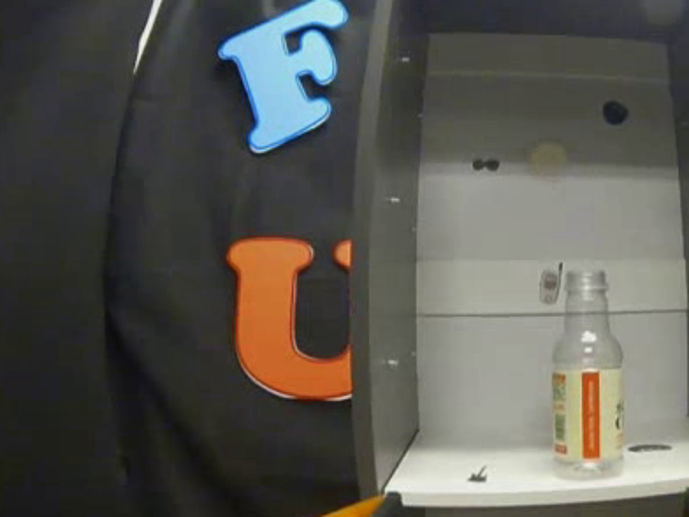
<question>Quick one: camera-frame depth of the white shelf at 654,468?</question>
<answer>That's 0.388 m.</answer>
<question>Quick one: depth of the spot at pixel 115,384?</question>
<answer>That's 0.946 m.</answer>
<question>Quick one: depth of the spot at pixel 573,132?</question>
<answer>That's 0.659 m.</answer>
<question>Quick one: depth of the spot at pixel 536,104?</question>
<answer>That's 0.674 m.</answer>
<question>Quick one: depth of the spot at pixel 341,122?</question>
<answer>That's 0.981 m.</answer>
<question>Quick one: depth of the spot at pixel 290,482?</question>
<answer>That's 0.879 m.</answer>
